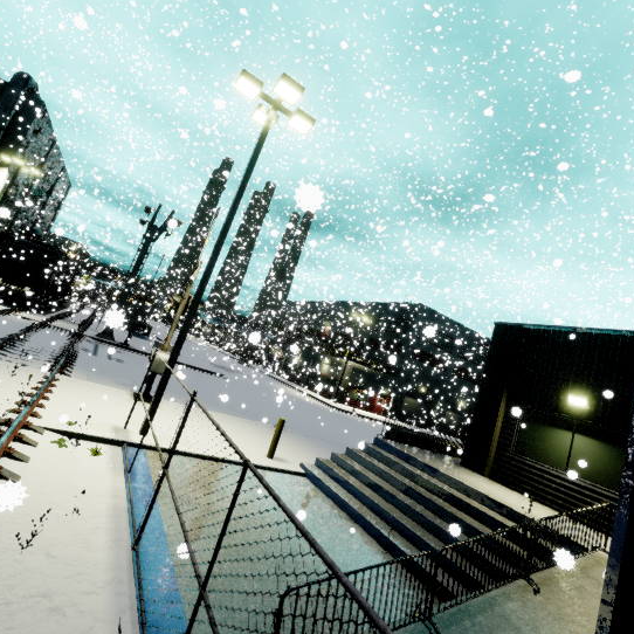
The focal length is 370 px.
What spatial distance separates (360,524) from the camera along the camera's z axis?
342 inches

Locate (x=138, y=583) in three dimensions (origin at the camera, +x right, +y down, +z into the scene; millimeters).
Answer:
(-2067, 3074, 4531)

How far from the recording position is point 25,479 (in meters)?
5.87

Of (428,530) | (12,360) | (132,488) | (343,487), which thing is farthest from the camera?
(12,360)

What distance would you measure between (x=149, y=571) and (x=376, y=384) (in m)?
41.7

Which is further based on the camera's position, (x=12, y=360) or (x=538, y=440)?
(x=12, y=360)

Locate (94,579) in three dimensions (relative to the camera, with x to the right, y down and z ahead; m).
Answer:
(-2.53, 2.98, 4.45)

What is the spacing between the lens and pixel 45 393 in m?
10.1

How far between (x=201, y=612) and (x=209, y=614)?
79.3 inches

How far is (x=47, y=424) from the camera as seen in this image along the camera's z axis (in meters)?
8.11

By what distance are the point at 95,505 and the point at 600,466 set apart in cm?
1140

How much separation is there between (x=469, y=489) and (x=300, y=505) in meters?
4.23

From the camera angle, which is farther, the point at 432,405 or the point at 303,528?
the point at 432,405

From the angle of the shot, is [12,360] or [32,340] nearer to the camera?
[12,360]

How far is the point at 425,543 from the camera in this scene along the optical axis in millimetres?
7781

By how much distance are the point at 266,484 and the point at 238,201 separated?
28.9 ft

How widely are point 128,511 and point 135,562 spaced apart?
1.32m

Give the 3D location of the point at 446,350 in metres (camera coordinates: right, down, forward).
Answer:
(17.55, 4.41, 50.88)

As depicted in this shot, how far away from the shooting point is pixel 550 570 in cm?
633

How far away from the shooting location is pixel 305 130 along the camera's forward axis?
11326 mm

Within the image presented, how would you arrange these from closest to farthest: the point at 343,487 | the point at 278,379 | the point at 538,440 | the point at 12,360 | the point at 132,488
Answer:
1. the point at 132,488
2. the point at 343,487
3. the point at 538,440
4. the point at 12,360
5. the point at 278,379

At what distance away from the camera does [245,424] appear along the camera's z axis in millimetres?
14802

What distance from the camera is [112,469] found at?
7384mm
